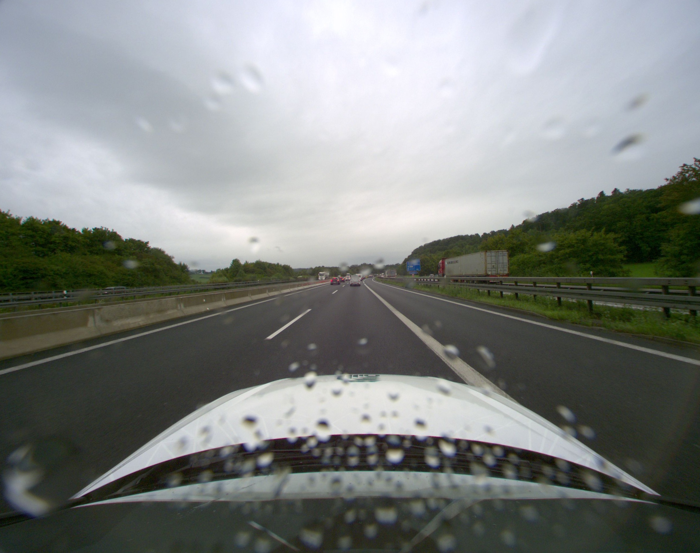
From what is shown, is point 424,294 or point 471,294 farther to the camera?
point 424,294

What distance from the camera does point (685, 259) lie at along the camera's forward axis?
62.3 ft

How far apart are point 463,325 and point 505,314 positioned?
324 centimetres

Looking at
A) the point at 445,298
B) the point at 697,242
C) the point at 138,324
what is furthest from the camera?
the point at 697,242

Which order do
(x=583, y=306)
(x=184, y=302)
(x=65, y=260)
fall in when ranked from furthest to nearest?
(x=65, y=260), (x=184, y=302), (x=583, y=306)

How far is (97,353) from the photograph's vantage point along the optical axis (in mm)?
5673

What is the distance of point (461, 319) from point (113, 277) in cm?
6175

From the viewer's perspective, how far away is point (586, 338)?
6.09 meters

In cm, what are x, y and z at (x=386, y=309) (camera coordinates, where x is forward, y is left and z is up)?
(1186, -144, -156)

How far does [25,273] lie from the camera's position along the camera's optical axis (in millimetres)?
34926

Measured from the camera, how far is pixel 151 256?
208 ft

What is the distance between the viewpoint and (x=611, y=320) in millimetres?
8221

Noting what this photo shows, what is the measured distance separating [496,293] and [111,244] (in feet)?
234

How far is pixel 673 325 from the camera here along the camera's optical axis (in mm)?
5731

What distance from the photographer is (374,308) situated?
12451mm

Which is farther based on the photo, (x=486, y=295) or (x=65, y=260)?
(x=65, y=260)

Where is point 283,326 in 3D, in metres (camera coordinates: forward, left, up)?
(8.26, 2.26, -1.60)

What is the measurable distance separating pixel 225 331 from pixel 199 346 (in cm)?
165

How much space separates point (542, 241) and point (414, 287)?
2282 cm

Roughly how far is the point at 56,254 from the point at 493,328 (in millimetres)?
65606

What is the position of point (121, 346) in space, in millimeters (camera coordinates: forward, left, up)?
(6222, 5554, -1677)

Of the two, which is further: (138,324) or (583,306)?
(583,306)

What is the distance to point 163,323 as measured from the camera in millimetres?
9290
